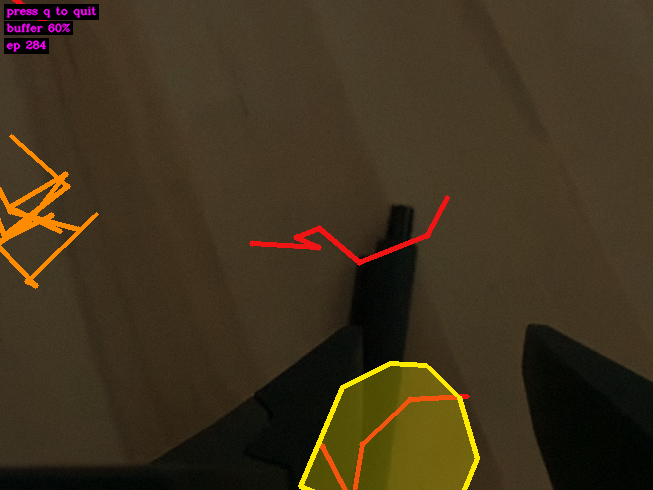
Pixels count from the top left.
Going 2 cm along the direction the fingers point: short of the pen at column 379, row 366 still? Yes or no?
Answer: No
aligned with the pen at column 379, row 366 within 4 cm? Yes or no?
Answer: Yes
